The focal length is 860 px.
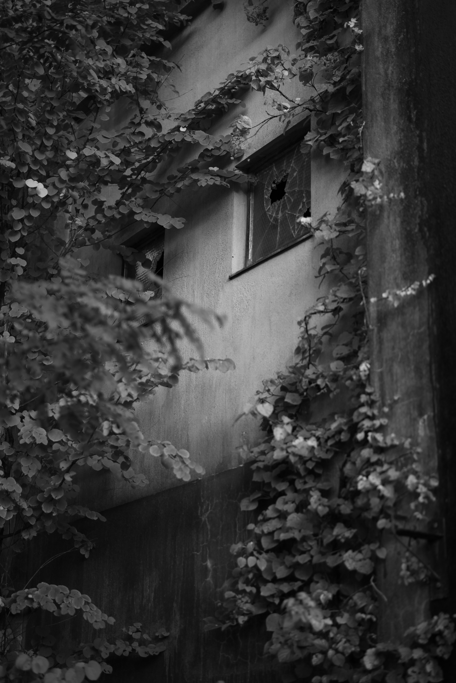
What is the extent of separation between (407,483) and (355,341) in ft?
3.45

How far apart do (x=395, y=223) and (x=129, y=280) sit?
1.74 metres

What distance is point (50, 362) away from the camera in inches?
247

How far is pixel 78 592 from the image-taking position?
5653mm

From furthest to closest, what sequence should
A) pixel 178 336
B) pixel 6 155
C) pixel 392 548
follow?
pixel 6 155 > pixel 392 548 > pixel 178 336

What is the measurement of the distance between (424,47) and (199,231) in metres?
2.59

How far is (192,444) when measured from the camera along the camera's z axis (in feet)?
21.2

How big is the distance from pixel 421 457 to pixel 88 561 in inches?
147

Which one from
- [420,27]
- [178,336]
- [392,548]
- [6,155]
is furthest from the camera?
[6,155]

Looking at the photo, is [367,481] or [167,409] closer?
[367,481]

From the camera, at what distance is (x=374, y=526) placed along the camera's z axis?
4.59 metres

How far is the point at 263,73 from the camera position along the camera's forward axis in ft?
20.8

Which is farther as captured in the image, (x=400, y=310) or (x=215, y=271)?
(x=215, y=271)

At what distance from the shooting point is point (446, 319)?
468cm

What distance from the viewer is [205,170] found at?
697cm

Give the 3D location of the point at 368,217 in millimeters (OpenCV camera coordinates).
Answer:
(830, -737, 5096)

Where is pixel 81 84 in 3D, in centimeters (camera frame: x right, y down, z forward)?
(-118, -208, 693)

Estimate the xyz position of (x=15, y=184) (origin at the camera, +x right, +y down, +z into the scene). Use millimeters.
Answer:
(-1606, -1187, 6471)

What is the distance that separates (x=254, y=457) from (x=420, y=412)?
127 cm

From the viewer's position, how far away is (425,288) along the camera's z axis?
15.4 feet

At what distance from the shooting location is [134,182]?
23.6 ft

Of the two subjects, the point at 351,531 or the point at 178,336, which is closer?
the point at 178,336

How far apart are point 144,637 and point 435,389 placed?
2.93 m
